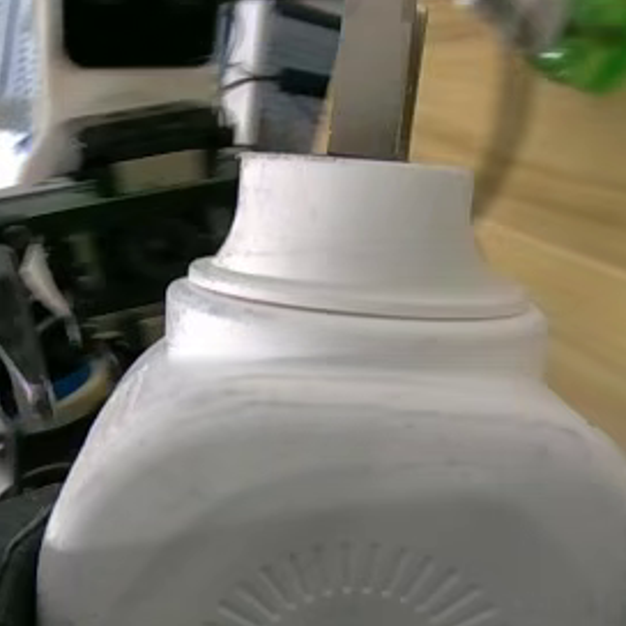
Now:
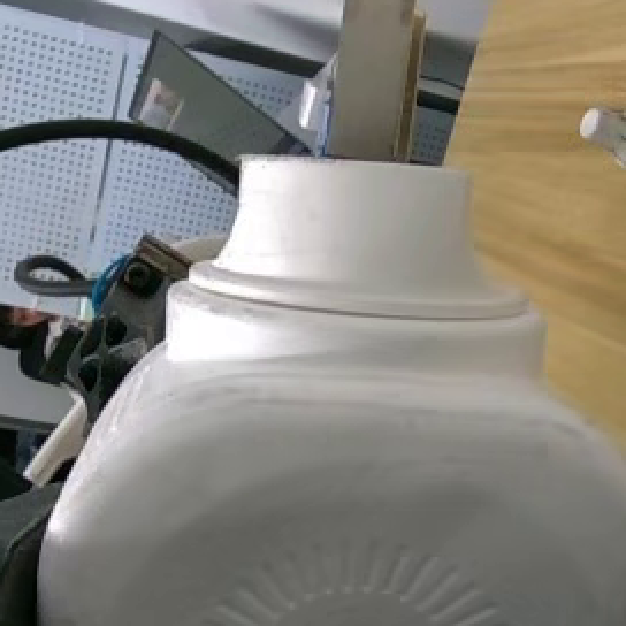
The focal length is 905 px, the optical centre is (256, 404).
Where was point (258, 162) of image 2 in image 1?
on the gripper
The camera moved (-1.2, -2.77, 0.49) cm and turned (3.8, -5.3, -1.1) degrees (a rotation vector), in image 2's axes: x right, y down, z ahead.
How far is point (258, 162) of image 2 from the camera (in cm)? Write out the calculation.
In image 1: it moves with the camera, so can't triangulate
Depth: about 7.8 cm
